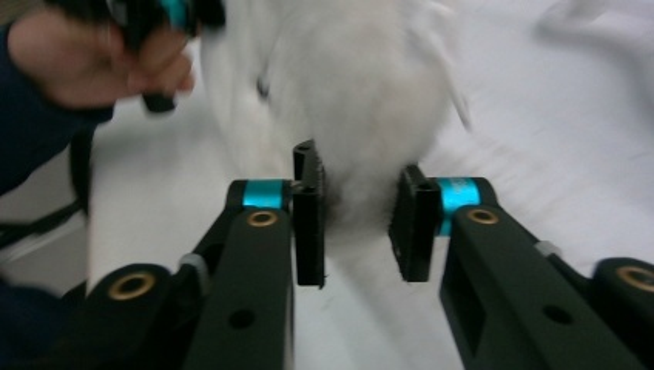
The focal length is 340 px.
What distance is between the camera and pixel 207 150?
11.22 inches

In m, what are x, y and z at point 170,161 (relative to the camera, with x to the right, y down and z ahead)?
(-0.135, -0.020, 0.288)

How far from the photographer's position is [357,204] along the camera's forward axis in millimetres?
102

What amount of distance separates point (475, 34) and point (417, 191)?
0.286 meters

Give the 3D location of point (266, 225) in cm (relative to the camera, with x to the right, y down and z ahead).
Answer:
(-1.3, 0.9, 7.1)

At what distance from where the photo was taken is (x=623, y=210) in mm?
160

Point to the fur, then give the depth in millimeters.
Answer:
(363, 99), 96 millimeters

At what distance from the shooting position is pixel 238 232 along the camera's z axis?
0.224 feet

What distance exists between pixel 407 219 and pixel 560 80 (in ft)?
0.718

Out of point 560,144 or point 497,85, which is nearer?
point 560,144

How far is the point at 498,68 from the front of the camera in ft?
0.862

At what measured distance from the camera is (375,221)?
0.347 ft

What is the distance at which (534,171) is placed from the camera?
188 mm

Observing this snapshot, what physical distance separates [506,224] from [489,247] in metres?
0.011

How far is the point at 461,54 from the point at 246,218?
11.11 inches

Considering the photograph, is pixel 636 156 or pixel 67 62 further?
pixel 67 62

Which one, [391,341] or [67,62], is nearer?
[391,341]

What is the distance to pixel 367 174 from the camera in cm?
10.1
